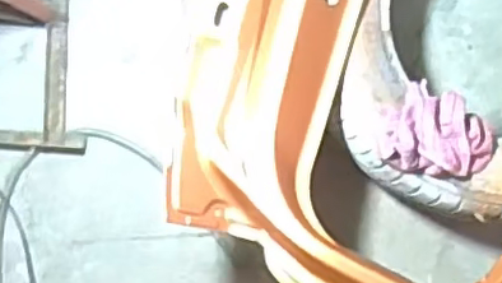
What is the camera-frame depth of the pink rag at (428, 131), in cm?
109.3
